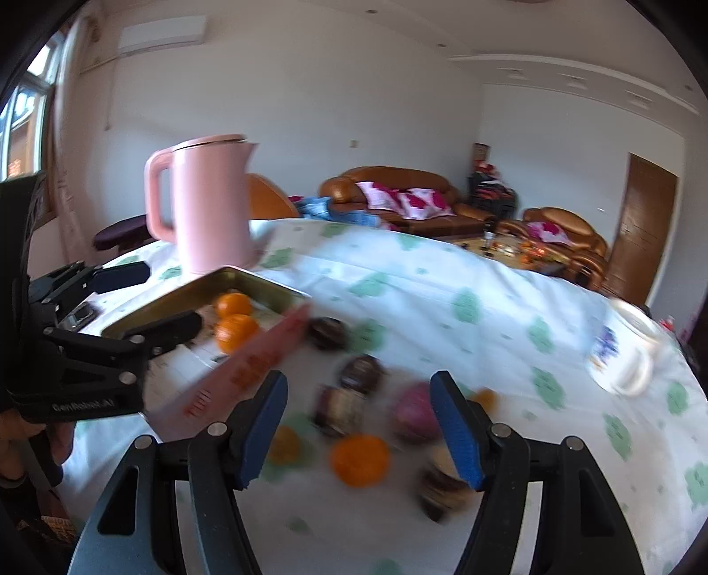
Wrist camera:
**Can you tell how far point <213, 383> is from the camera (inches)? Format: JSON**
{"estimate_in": 7.1}

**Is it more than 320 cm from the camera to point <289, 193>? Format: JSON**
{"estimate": false}

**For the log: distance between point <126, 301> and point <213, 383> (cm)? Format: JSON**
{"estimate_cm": 29.6}

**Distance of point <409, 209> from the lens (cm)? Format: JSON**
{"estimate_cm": 252.7}

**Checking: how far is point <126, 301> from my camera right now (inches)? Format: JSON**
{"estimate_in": 12.4}

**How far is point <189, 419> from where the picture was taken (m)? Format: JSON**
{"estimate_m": 0.162}

